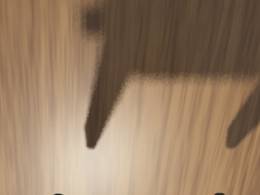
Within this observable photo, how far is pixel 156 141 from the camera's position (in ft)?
0.543

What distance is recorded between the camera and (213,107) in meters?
0.155

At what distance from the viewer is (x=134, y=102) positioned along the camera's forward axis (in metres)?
0.159

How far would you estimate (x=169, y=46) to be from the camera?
5.81 inches

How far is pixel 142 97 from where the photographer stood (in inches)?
6.22

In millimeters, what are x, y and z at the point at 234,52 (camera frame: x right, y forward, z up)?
(51, 145, 22)

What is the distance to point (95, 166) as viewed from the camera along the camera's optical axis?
0.573 ft

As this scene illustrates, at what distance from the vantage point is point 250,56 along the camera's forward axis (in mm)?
145

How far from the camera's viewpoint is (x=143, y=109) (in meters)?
0.160

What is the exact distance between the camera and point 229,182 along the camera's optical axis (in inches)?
6.68
